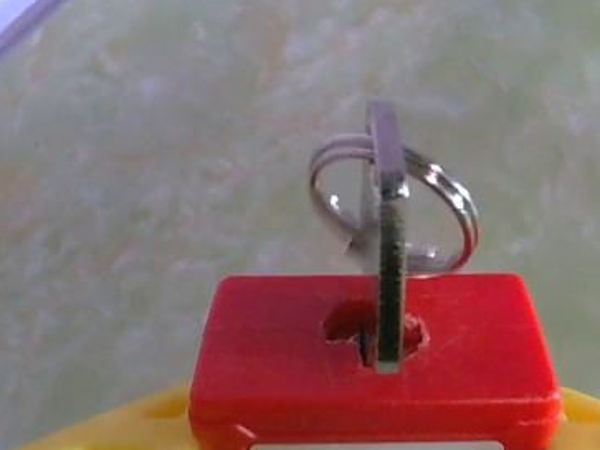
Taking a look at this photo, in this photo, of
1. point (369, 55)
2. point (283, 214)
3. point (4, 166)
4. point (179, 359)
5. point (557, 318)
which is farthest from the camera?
point (4, 166)

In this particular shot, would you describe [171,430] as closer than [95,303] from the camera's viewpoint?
Yes

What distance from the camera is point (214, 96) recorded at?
1.309ft

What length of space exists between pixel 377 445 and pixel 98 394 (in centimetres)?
28.3

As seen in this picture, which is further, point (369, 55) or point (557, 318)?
point (369, 55)

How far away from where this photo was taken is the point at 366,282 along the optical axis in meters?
0.080

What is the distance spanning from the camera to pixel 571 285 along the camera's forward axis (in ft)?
0.958

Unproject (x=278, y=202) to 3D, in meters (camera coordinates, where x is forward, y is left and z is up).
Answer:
(0.352, 0.011, 0.012)

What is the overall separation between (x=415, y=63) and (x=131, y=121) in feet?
0.578

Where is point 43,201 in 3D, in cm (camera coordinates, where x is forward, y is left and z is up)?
(39.2, 14.7, 1.5)

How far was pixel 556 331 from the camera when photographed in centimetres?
28.4

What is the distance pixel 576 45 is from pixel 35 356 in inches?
13.20

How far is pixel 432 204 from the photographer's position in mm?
329

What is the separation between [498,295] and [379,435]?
22mm

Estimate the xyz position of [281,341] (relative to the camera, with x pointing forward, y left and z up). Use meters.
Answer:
(0.074, 0.002, -0.013)

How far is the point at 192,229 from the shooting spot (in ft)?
1.172

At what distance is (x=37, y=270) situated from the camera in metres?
0.369

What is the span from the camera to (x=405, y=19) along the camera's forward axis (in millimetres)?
393

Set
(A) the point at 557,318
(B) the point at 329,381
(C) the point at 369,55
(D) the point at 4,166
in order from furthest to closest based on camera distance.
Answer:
(D) the point at 4,166 > (C) the point at 369,55 > (A) the point at 557,318 > (B) the point at 329,381

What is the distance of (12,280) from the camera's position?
0.370 m

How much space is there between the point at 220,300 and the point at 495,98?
0.998 ft

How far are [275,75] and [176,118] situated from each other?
0.214 feet
